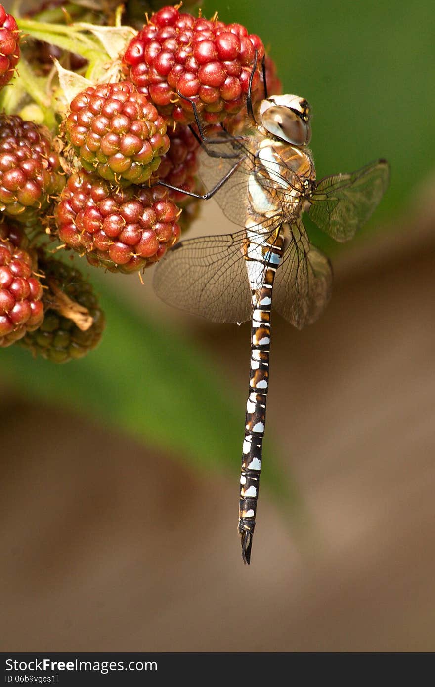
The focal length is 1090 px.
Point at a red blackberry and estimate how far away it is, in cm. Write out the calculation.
Location: (193, 64)
Opposite edges: (126, 52), (259, 77)
Apparent span = sqrt((259 - 126)**2 + (77 - 52)**2) = 135 px
Actual span ~ 1.6 cm
Depth = focal length * actual span / apparent span = 1090 * 1.6 / 135 = 12.9 cm
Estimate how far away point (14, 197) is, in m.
0.128
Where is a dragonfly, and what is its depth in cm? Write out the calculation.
Location: (267, 247)
Opposite edges: (246, 562), (287, 96)
Apparent span = sqrt((287 - 246)**2 + (562 - 96)**2) = 468 px
Actual span ~ 6.9 cm
Depth = focal length * actual span / apparent span = 1090 * 6.9 / 468 = 16.1 cm
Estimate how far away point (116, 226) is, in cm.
12.8
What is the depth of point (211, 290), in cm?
16.2
